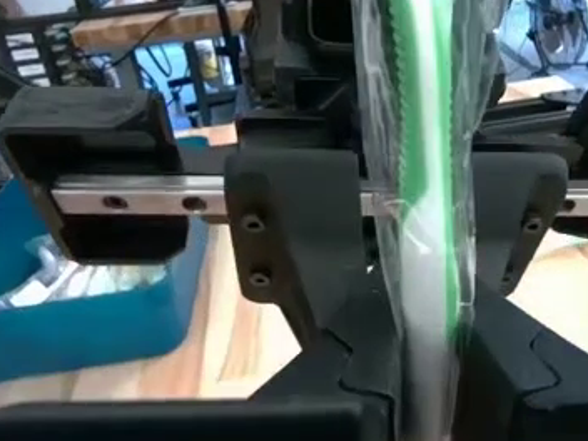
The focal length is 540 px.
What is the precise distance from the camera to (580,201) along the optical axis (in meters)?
0.137

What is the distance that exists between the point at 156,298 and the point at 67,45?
1.450 meters

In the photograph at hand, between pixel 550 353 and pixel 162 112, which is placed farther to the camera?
pixel 162 112

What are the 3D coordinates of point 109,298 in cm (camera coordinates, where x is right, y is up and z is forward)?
(-11.8, -5.0, 37.9)

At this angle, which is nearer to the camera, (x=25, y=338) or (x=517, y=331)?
(x=517, y=331)

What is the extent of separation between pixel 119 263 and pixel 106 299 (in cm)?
22.3

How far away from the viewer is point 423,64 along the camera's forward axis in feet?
0.259

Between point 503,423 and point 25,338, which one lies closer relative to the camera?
point 503,423

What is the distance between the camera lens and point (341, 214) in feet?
0.387

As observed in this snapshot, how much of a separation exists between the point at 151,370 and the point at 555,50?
125.75 inches

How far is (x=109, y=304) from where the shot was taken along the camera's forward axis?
0.382 metres

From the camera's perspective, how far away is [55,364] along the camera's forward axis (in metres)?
0.414

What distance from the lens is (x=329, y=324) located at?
78 millimetres

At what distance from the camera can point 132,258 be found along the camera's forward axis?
171 millimetres

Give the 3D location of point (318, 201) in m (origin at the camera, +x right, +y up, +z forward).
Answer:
(0.006, 0.004, 0.118)

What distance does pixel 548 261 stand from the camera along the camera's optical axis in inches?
16.49

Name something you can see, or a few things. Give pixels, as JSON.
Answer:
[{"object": "clear wrapper", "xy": [421, 86]}]
